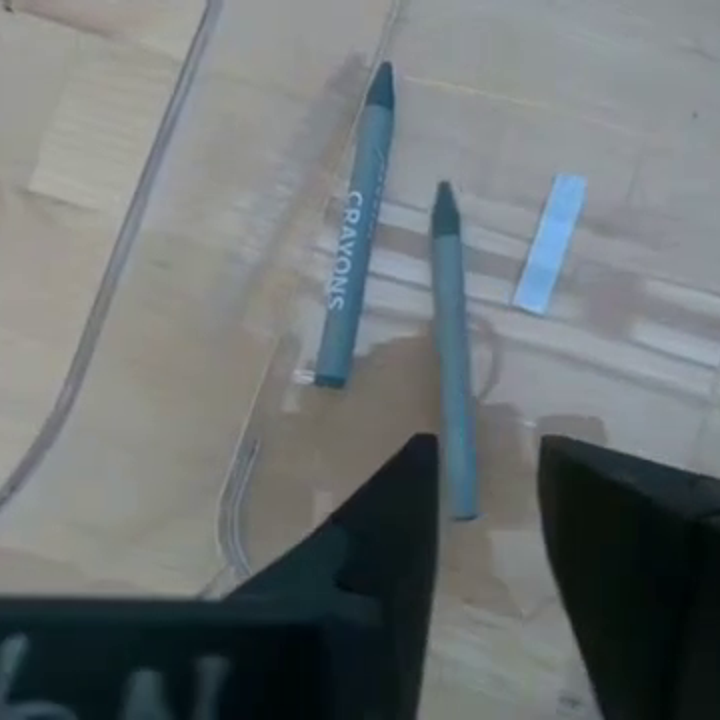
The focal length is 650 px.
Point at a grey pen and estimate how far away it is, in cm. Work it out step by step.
Pixel: (345, 287)
Edge pixels: (328, 387), (385, 62)
Apparent span = √((385 - 328)² + (387 - 62)²) = 330 px
Real span ≈ 9.0 cm
Depth = focal length · real span / apparent span = 650 · 9.0 / 330 = 17.7 cm
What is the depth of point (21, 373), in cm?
17.5
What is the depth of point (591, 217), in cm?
17.9
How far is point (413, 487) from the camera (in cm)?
8.2
